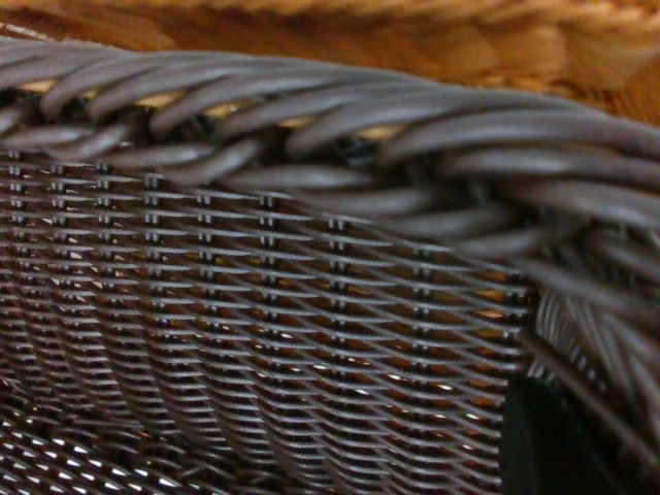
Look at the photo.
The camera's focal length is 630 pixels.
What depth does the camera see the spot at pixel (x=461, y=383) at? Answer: 17.4cm
